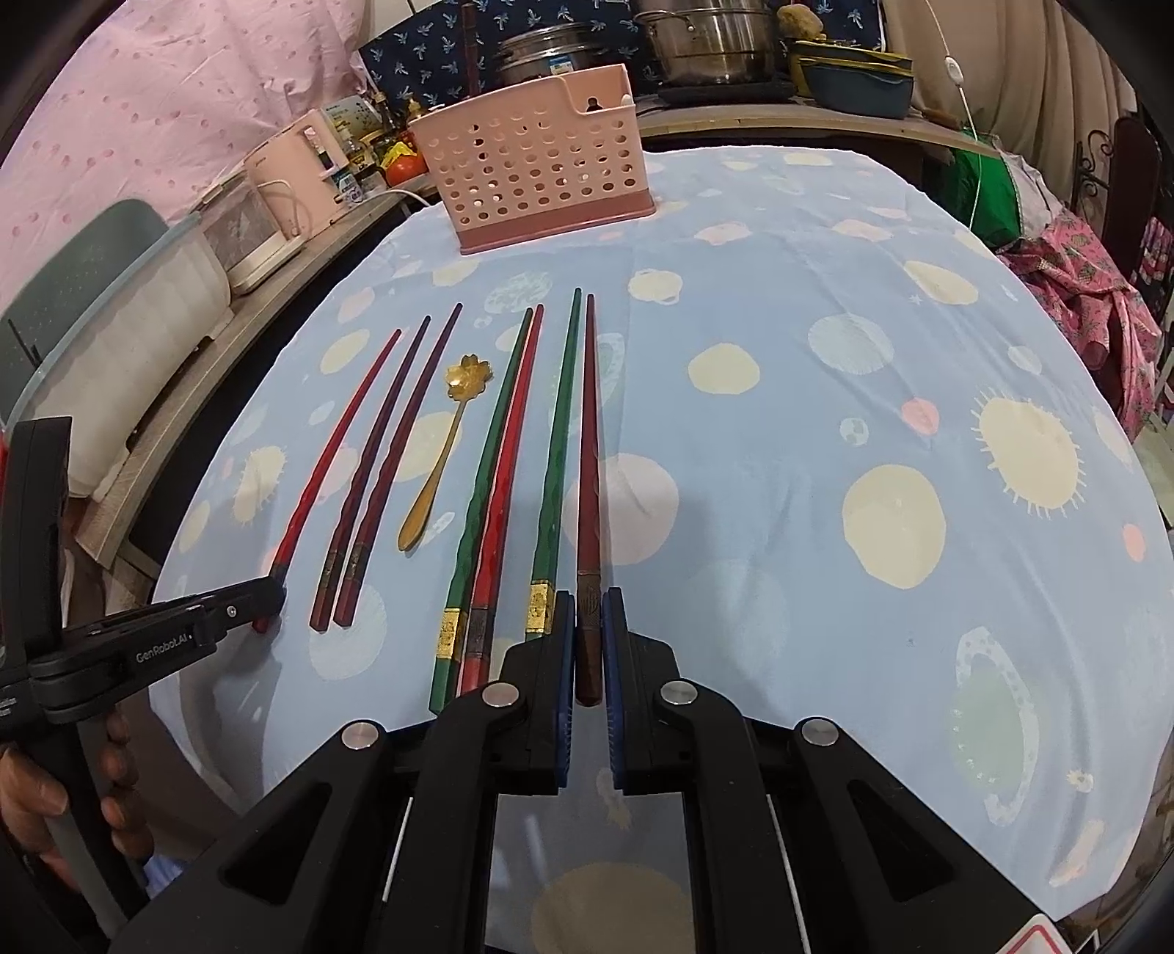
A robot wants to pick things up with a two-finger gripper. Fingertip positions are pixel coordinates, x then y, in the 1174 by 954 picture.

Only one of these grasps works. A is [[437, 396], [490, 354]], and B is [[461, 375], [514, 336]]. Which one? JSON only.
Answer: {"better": "A", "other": "finger_hits_object"}

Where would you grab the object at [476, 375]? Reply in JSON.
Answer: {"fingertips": [[435, 392], [507, 361]]}

